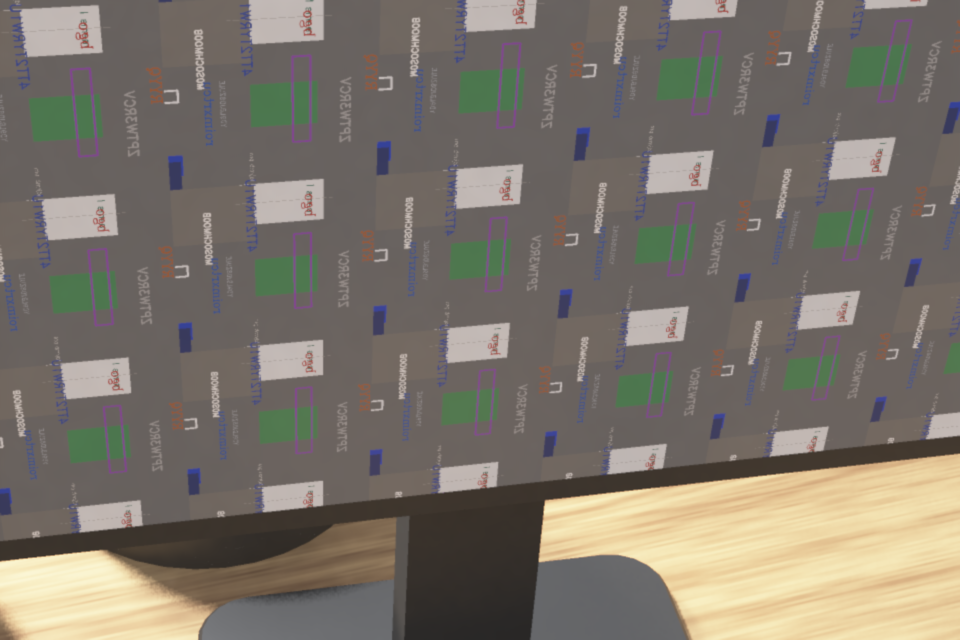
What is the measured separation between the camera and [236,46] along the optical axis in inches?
21.42

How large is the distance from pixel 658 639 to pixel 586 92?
32.0 centimetres

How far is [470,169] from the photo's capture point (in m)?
0.59

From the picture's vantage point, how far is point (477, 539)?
71.4 cm

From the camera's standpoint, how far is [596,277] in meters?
0.63

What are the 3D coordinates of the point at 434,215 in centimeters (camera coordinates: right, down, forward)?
(-1.5, -3.5, 59.9)

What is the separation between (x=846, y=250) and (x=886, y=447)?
0.11m

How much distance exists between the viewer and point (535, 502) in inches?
27.88

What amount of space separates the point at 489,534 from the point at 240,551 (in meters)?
0.17

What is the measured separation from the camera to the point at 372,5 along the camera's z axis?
54.6 centimetres

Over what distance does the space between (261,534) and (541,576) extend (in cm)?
13.3

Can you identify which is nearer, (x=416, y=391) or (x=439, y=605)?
(x=416, y=391)

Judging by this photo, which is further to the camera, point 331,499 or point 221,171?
point 331,499

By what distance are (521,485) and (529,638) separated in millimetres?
101

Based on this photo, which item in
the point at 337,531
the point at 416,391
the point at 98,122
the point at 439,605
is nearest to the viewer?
the point at 98,122

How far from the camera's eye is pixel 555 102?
582 millimetres

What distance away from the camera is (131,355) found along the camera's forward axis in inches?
23.93

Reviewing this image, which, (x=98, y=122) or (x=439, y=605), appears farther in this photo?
(x=439, y=605)

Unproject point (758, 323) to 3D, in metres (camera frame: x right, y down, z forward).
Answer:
(0.103, 0.001, 0.661)

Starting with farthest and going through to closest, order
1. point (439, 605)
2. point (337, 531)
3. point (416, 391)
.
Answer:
point (337, 531) → point (439, 605) → point (416, 391)

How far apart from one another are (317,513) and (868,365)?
0.718 feet

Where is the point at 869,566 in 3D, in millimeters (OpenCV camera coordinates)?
(190, 120, 868)

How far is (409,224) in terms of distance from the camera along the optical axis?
599mm
